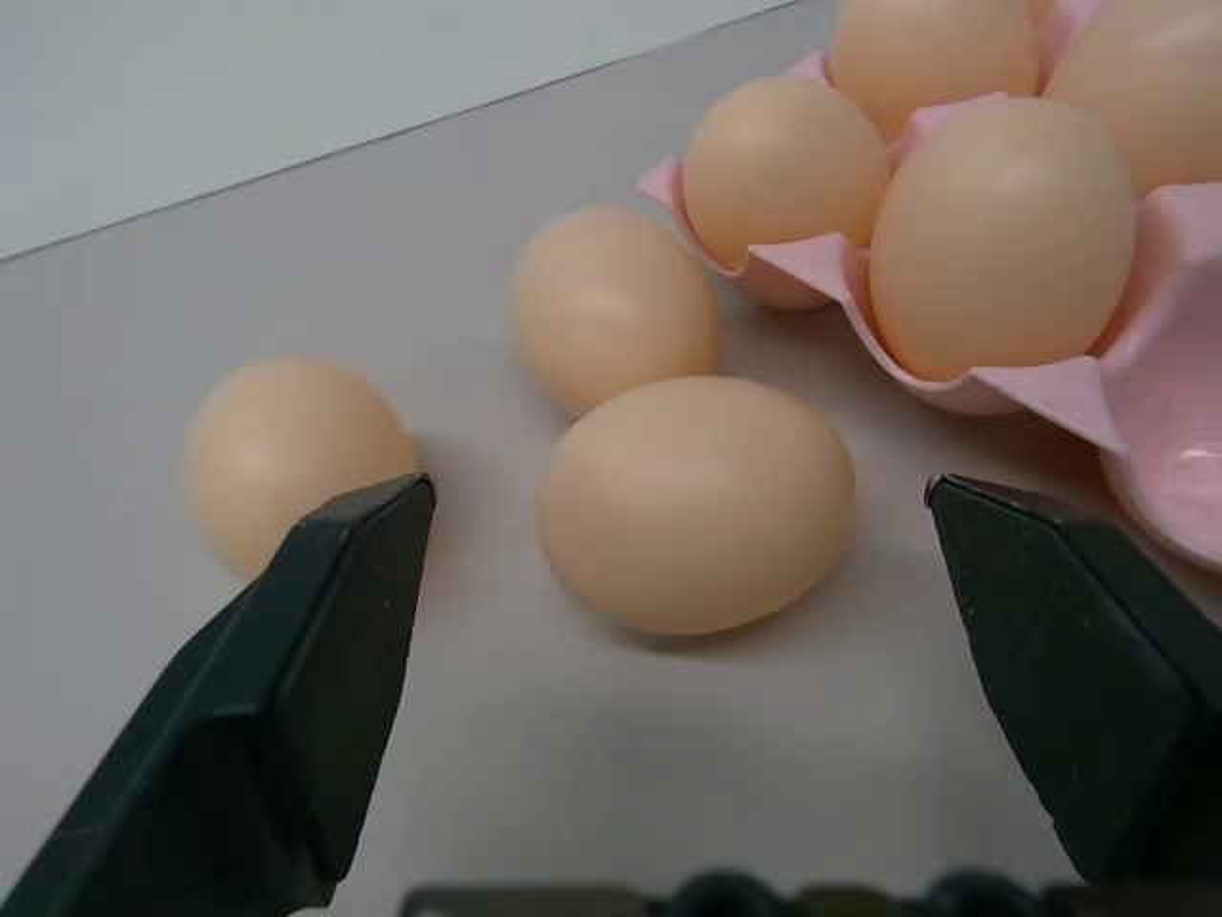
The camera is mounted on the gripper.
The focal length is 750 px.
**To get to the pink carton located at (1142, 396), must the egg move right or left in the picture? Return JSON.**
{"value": "right"}

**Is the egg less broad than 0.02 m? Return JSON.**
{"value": false}

